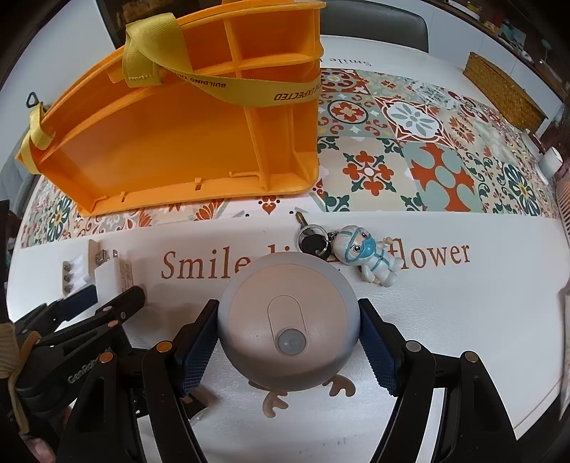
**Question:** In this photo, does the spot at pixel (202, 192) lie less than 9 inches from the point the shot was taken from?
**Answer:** yep

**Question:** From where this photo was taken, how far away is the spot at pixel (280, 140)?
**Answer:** 5.3 inches

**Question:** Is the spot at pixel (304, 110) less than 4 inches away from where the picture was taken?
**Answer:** nope

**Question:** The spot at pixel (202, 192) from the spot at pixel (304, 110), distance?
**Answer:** 4.1 inches

